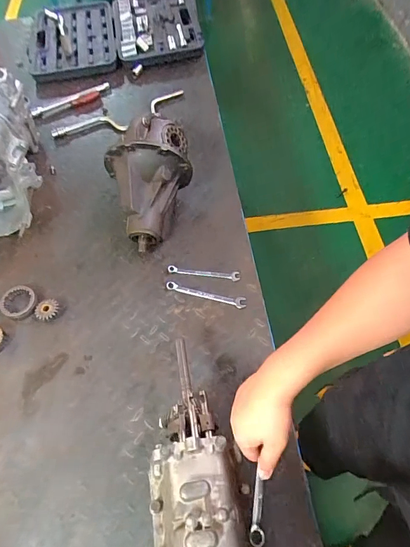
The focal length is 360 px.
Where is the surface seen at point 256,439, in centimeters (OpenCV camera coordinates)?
(6.3, 20.1, 44.2)

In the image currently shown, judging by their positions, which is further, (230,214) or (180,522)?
(230,214)

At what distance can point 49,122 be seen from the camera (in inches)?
42.25

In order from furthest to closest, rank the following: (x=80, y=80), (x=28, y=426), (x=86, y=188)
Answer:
(x=80, y=80) → (x=86, y=188) → (x=28, y=426)

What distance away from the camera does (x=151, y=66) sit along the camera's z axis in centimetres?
120.9

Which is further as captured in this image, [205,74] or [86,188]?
[205,74]

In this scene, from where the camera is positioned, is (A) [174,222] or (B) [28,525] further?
(A) [174,222]

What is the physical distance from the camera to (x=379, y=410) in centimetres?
49.8

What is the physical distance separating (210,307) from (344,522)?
2.750 feet

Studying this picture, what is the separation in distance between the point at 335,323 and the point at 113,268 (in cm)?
52.5

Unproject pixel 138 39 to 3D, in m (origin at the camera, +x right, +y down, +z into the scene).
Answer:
(-0.227, -0.797, 1.240)

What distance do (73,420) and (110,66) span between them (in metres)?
1.10

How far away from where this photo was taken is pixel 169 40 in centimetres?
124.8

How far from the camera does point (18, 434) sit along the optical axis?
0.65 metres

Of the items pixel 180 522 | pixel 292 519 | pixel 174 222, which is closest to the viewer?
pixel 180 522

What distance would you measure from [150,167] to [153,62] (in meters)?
0.67

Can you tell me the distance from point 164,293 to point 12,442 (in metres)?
0.39

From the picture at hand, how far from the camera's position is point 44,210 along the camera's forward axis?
0.91 metres

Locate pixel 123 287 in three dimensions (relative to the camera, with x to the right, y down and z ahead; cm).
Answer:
(-17.6, 2.9, 78.7)

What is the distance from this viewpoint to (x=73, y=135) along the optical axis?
1070mm

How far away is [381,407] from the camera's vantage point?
0.50m

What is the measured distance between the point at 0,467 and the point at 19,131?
774 mm

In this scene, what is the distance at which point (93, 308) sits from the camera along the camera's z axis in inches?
30.17
